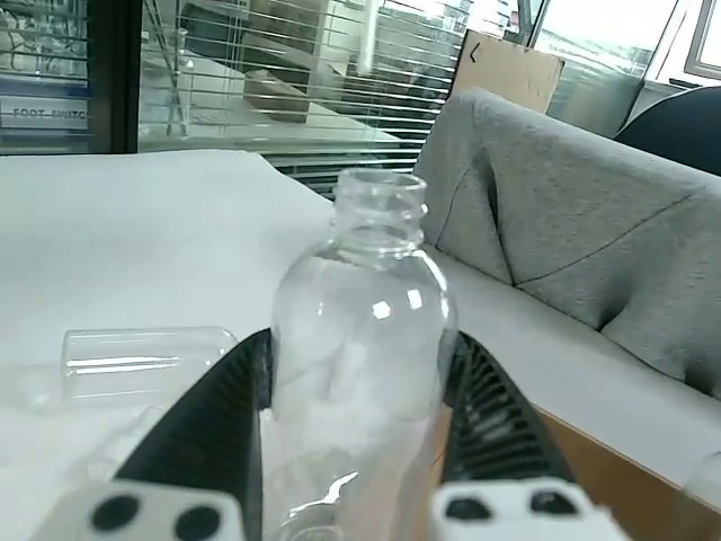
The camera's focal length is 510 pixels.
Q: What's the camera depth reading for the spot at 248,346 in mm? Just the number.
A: 124
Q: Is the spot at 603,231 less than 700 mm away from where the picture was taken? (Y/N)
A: Y
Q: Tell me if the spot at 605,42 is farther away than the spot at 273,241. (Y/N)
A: Y
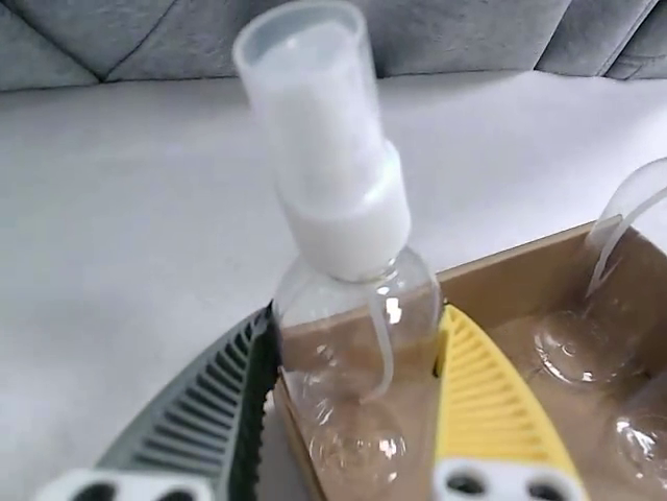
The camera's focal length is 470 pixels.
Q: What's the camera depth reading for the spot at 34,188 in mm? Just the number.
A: 279
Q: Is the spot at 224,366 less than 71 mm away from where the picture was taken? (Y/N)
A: N
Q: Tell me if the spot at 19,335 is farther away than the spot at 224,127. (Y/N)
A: N
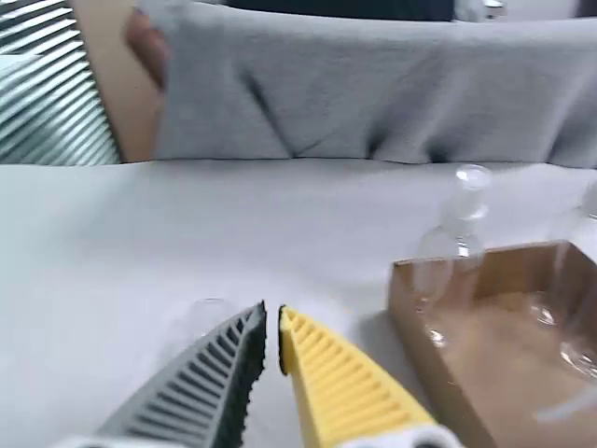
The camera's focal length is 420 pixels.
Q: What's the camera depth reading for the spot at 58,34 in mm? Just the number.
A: 715
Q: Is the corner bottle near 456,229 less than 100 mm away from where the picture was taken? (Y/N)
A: N
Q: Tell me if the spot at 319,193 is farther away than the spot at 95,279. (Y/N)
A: Y
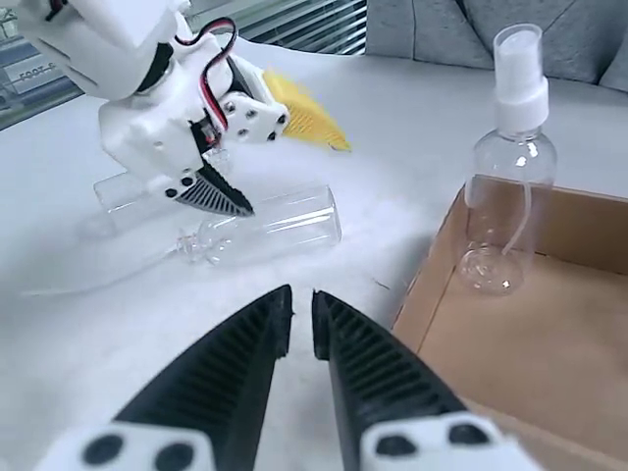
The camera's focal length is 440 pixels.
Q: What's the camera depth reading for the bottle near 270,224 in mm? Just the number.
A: 342
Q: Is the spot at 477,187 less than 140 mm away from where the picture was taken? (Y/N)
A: N
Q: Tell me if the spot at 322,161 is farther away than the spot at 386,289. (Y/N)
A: Y
